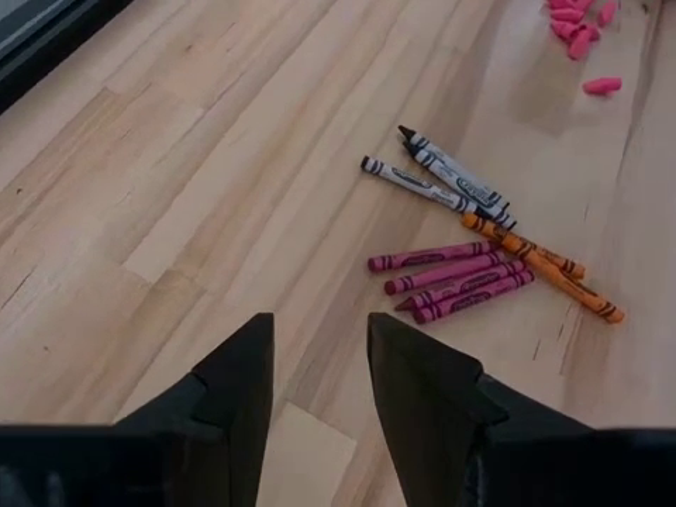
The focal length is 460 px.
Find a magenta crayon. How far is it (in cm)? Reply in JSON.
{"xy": [433, 311], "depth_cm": 26.2}
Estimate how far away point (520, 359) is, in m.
0.26
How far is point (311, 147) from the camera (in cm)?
31.3
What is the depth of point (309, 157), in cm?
30.9
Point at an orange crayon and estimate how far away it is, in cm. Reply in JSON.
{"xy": [517, 245], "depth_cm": 28.4}
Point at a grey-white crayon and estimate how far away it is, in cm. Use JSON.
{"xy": [479, 192], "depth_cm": 30.5}
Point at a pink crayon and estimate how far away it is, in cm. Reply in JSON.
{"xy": [458, 286], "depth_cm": 27.1}
